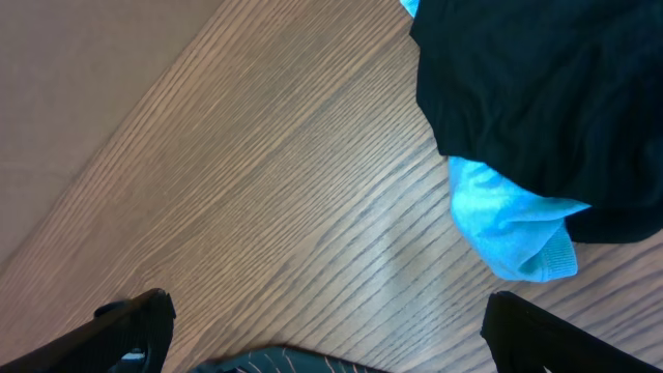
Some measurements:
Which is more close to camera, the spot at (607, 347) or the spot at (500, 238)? The spot at (607, 347)
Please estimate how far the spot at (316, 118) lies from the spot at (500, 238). Approximately 0.173 meters
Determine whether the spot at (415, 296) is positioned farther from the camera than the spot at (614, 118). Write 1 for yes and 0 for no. 1
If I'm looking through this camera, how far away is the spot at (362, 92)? Approximately 0.282 meters
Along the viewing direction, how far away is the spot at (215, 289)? Approximately 0.320 meters
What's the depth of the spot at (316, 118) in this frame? Approximately 0.296 meters
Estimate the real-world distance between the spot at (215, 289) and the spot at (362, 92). Approximately 0.226 meters
